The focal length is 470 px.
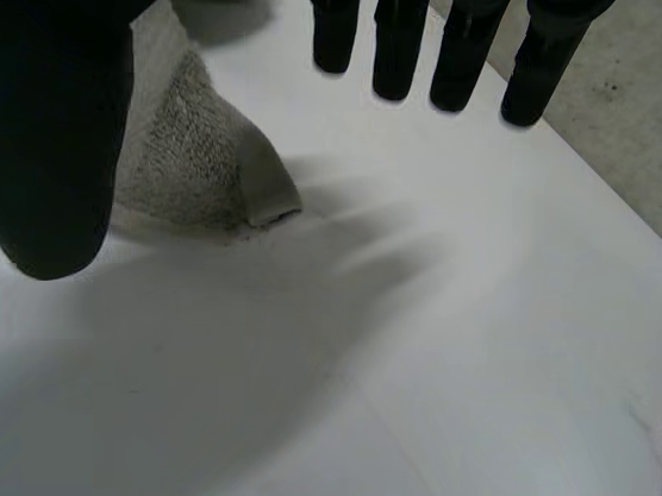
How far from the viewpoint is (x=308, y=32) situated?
1.118 feet

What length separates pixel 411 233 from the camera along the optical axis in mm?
246

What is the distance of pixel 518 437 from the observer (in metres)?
0.20

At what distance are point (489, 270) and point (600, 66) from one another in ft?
1.43

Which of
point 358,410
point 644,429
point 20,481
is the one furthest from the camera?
point 644,429

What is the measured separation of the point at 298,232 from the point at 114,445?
0.11m

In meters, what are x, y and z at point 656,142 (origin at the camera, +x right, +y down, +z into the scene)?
(0.374, -0.122, 0.544)

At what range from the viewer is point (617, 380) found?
0.27 meters

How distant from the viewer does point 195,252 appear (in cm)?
16.2

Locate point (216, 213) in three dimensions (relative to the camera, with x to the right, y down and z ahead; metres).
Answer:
(-0.042, -0.013, 0.170)

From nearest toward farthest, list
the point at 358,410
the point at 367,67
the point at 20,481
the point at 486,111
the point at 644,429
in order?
1. the point at 20,481
2. the point at 358,410
3. the point at 644,429
4. the point at 367,67
5. the point at 486,111

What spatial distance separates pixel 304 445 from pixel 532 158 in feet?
1.32

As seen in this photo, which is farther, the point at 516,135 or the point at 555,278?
the point at 516,135

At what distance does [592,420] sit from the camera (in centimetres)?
23.2

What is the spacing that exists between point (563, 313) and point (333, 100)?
191 mm

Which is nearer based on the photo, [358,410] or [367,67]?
[358,410]

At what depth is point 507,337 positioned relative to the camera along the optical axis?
0.24 meters

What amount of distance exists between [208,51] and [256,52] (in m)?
0.04

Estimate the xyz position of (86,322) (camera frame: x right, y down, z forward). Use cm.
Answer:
(-6.7, 2.1, 12.7)

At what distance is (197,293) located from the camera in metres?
0.15

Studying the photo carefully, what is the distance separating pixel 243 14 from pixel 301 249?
19.2 cm

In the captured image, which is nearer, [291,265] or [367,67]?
[291,265]

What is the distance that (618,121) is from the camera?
0.56 meters
